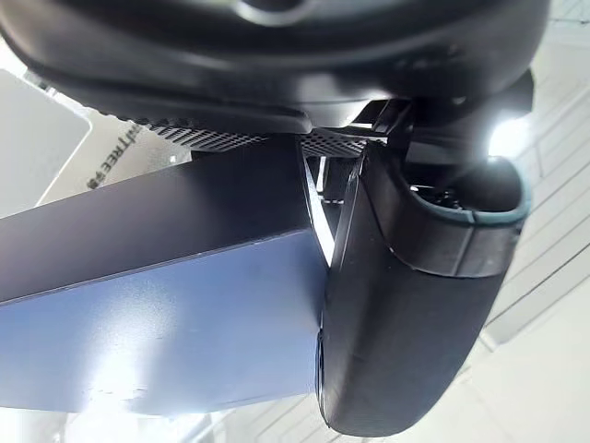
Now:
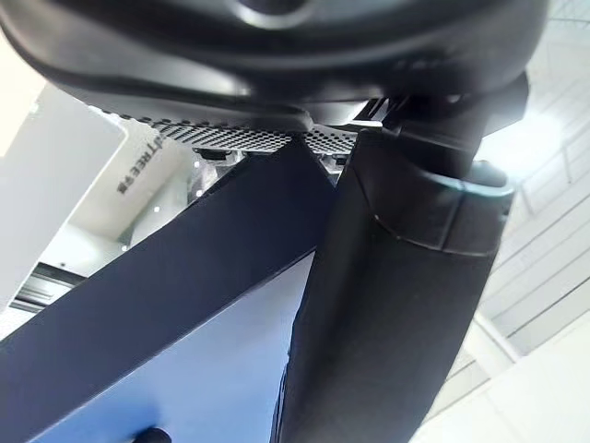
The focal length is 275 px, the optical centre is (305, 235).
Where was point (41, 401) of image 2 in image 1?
out of view
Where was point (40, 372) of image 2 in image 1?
out of view
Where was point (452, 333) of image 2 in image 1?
on the gripper
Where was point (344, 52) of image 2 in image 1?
on the gripper
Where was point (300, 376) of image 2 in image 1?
on the gripper
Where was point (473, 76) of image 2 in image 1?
on the gripper
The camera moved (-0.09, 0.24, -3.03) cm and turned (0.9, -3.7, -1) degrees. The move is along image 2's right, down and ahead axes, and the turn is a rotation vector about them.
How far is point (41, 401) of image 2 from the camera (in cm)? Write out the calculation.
Same point in image 1: out of view, so can't triangulate
Depth by eye ≈ 9.6 cm
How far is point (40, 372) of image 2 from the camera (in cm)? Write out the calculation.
Same point in image 1: out of view, so can't triangulate
Depth by eye ≈ 9.7 cm
